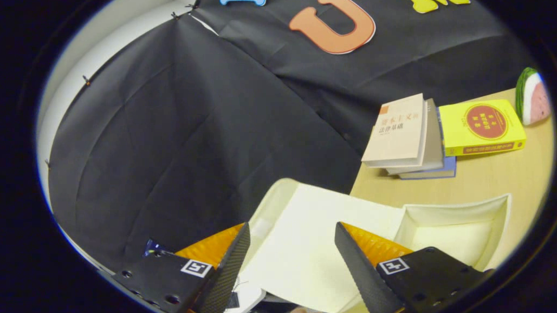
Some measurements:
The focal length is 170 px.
1. Say the depth of the spot at (315, 43). In cm, please. Roughly is fine.
Roughly 61 cm
2. Give the depth of the spot at (231, 253) relative to the camera. In cm, please. Roughly is fine.
Roughly 9 cm
3. Kindly provide the distance between the spot at (401, 249) and the spot at (279, 40). In cm, please. Roughly is fine.
Roughly 95 cm
4. I'm trying to figure out if the spot at (401, 249) or the spot at (260, 103) is closer to the camera. Which?
The spot at (401, 249)
5. Does the camera see the spot at (246, 32) from a shorter distance than the spot at (159, 214)? Return a boolean.
False
6. i need the depth for the spot at (279, 40)
In cm, please. Roughly is fine.
Roughly 68 cm
7. I need the actual distance from the spot at (231, 253) to the spot at (260, 103), not the on-screen one. In cm, please. Roughly is fine.
Roughly 82 cm
